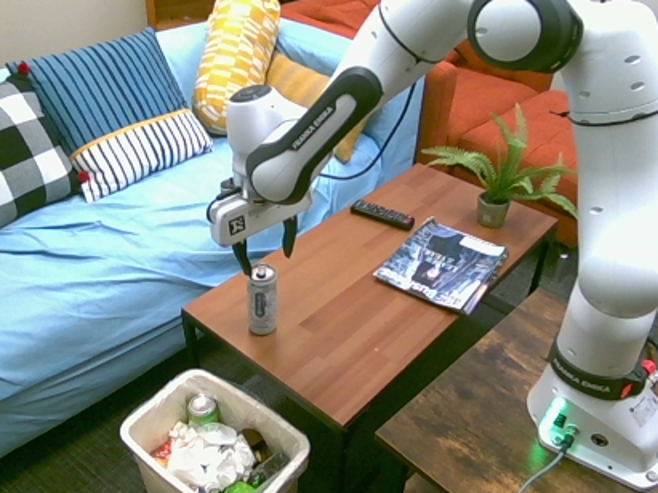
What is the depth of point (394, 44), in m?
0.790
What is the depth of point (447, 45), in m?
0.788
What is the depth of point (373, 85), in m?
0.806
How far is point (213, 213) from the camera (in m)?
1.050
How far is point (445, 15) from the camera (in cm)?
75.1
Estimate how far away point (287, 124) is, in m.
0.962
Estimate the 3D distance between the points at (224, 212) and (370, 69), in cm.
36.6
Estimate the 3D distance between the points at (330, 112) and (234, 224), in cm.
31.8
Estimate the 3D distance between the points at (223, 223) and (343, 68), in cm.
35.7
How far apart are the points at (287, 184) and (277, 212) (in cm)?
22.2
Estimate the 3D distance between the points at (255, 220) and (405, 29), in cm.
44.4
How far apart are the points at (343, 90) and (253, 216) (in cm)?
34.5
